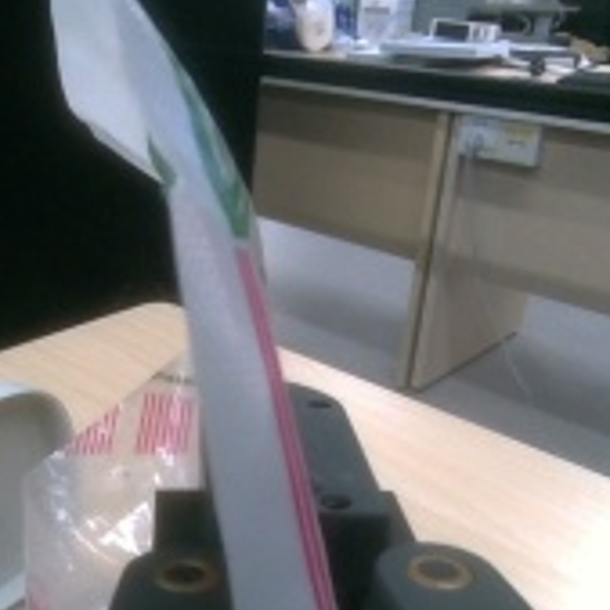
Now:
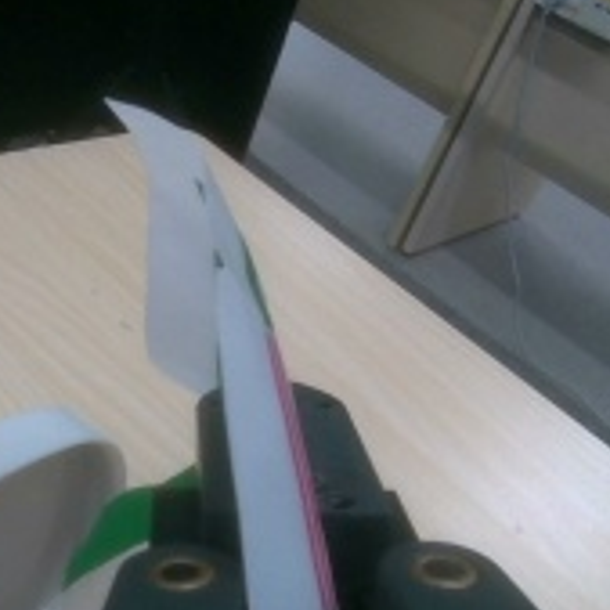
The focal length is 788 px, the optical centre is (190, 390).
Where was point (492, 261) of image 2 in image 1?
[502, 378]
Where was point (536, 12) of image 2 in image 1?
[461, 160]
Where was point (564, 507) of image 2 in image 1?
[517, 506]
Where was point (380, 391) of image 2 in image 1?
hidden
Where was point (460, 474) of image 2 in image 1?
[420, 498]
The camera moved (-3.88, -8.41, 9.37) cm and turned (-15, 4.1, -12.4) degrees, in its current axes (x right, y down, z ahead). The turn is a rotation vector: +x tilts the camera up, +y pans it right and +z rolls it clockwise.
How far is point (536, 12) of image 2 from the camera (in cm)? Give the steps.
Match in image 1: (461, 160)
Lens distortion: small
With the camera's turn undone = (461, 160) rotated by (15, -4.1, 12.4) degrees = (495, -10)
Disparity in x = 495 − 536 = -41 px
Pixels from centre = 495 − 190 = 305 px
Depth = (focal length × move right − pixels from centre × move ahead) / disparity = (788 × (-3.88) − 305 × 9.37) / (-41) = (-3057.44 − 2857.85) / (-41) = -5915.29 / (-41) = 144.3 cm
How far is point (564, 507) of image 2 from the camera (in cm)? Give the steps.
Match in image 1: (517, 506)
Lens distortion: small
With the camera's turn undone = (517, 506) rotated by (15, -4.1, 12.4) degrees = (440, 359)
Disparity in y = 359 − 507 = -148 px
Pixels from centre = 359 − 390 = -31 px
Depth = (focal length × move down − pixels from centre × move ahead) / disparity = (788 × (-8.41) − (-31) × 9.37) / (-148) = (-6627.08 − (-290.47)) / (-148) = -6336.61 / (-148) = 42.8 cm
